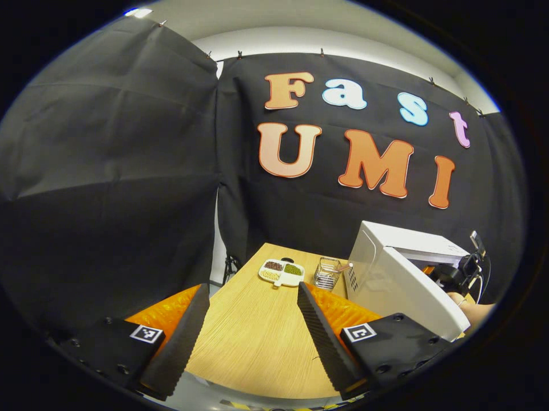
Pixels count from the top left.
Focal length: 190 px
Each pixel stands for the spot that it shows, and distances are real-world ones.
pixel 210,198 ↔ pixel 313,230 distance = 605 mm
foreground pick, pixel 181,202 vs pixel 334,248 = pixel 181,202
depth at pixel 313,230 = 946 mm
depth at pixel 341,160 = 823 mm
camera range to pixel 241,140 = 1025 mm
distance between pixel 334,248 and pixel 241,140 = 881 mm
